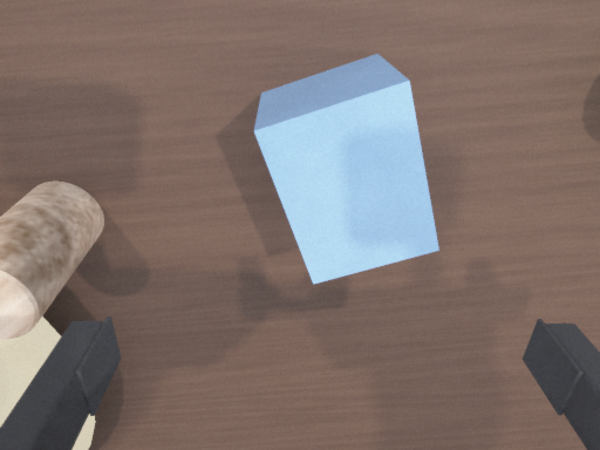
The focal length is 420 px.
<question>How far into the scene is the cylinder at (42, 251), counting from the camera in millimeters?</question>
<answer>145 mm.</answer>
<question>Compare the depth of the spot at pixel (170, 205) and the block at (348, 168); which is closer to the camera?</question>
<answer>The block at (348, 168).</answer>
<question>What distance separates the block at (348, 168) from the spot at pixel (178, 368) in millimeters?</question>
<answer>173 mm.</answer>
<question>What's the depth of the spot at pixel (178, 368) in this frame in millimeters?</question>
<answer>240 mm.</answer>
